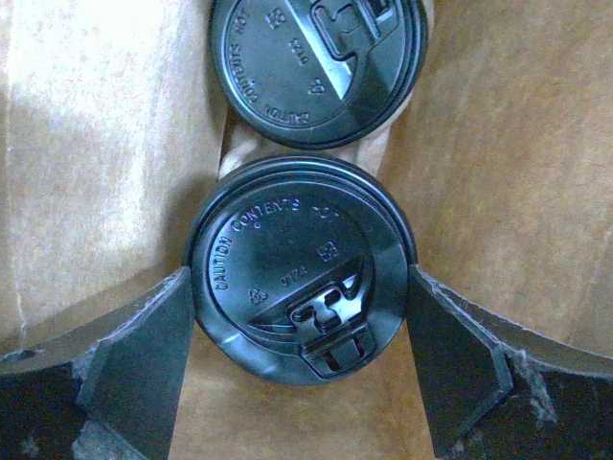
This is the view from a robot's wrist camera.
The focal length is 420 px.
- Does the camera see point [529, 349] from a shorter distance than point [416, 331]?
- Yes.
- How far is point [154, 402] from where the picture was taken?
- 103 mm from the camera.
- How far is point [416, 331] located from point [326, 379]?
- Straight line: 41 mm.
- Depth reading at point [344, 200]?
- Roughly 140 mm.
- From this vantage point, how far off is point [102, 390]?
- It's roughly 76 mm from the lens.
